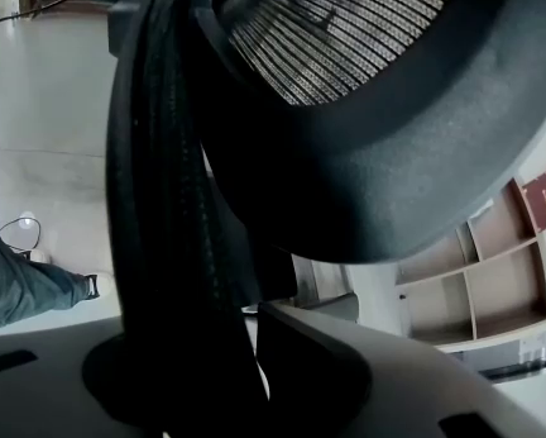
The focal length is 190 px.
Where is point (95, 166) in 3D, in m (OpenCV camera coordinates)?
(-0.821, -0.251, 0.641)

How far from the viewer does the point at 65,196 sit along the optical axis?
0.651 meters

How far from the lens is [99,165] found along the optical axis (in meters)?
0.644

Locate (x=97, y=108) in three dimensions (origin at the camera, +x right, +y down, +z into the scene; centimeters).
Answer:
(-57.6, -38.6, 42.2)

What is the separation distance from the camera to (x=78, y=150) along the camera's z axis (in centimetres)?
52.3

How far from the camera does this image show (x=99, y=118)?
458 millimetres

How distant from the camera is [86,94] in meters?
0.359

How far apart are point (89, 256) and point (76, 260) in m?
0.069

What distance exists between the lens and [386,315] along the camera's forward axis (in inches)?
26.65

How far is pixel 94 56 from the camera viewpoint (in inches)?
10.92

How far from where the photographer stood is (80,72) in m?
0.291

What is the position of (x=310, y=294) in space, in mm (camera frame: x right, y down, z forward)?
(208, 399, 1005)

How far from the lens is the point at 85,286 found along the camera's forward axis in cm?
56.7

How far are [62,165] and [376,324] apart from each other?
149.4cm
